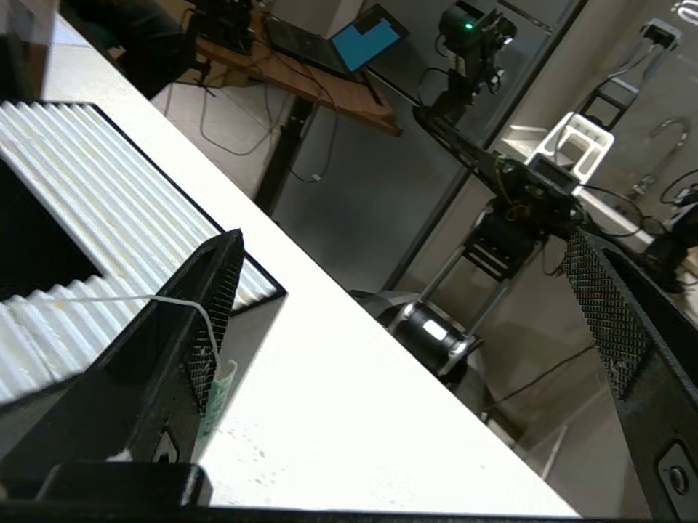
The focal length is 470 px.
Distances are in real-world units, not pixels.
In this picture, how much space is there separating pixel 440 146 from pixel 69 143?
4.299 ft

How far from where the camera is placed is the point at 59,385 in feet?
0.38

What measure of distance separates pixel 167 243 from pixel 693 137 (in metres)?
1.90

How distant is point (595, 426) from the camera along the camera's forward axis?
92.7cm

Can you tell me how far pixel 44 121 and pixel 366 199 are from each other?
143.6 centimetres

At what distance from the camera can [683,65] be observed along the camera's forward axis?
4.965 feet

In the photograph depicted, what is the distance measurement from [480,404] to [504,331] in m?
0.25

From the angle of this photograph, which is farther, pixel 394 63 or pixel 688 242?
pixel 394 63

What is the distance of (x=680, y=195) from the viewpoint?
1.07 metres

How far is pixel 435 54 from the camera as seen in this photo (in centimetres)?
139.2

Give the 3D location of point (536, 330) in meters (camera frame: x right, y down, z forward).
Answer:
(0.536, 0.195, 1.305)

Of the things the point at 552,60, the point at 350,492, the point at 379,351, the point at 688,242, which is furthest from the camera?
the point at 552,60

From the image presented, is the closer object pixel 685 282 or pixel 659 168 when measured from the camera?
pixel 685 282

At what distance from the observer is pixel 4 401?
105 millimetres

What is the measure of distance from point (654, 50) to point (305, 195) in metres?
1.16

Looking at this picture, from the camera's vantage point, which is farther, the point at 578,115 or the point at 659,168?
the point at 659,168

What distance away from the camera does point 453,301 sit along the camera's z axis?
4.787 feet

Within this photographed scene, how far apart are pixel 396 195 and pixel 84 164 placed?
1.39 meters

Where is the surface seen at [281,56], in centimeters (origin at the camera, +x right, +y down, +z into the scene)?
(-16.0, -49.5, 113.2)

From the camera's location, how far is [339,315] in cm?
41.8

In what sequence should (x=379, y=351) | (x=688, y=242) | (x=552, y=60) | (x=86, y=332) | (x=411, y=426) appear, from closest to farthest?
(x=86, y=332), (x=411, y=426), (x=379, y=351), (x=688, y=242), (x=552, y=60)

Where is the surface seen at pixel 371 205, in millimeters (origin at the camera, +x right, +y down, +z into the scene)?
(80, -191, 1597)

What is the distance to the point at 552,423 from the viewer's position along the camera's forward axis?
48.10 inches
